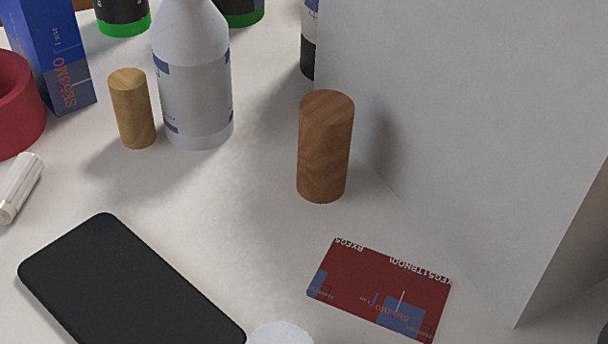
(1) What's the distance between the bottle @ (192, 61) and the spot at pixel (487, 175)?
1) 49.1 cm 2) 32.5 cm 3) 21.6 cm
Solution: 3
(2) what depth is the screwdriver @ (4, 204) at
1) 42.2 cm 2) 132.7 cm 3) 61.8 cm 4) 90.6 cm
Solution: 1
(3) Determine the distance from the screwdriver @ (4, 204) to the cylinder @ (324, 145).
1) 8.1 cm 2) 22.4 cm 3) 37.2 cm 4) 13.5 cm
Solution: 2
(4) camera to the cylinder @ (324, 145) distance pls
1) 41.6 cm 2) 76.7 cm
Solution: 1
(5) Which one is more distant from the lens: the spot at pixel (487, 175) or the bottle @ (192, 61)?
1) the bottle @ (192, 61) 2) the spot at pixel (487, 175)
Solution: 1
